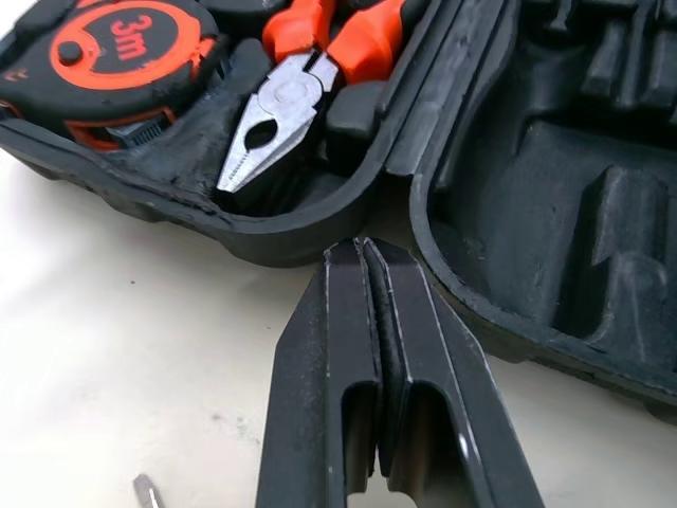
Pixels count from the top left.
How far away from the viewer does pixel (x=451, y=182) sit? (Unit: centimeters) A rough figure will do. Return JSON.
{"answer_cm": 10}

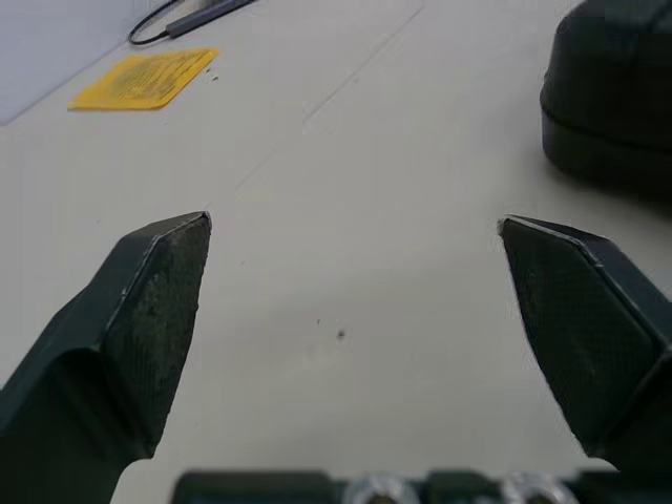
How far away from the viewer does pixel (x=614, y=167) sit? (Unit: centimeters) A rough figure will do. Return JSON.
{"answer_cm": 17}

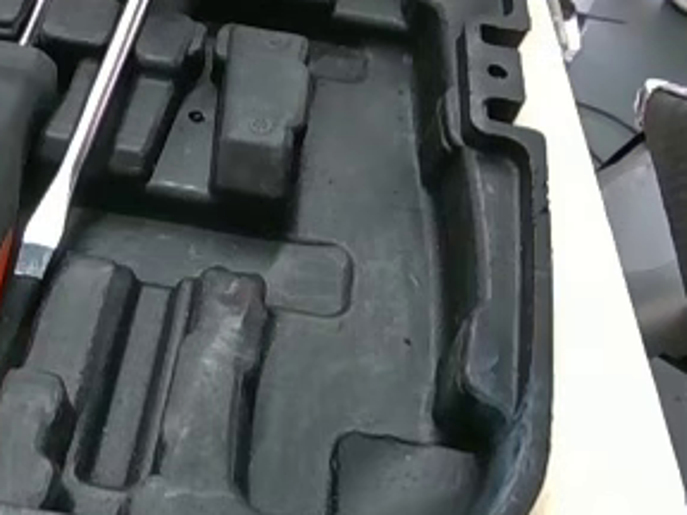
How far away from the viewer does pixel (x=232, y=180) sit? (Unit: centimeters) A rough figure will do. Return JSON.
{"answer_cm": 20}

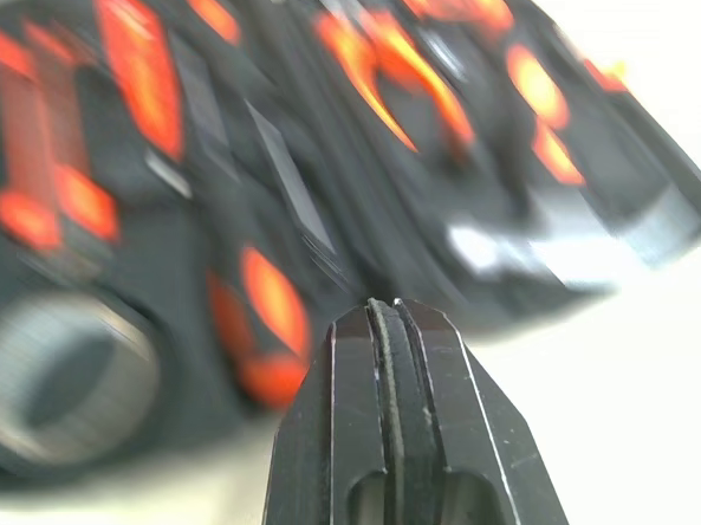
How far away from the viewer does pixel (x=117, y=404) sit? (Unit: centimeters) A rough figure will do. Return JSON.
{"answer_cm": 12}

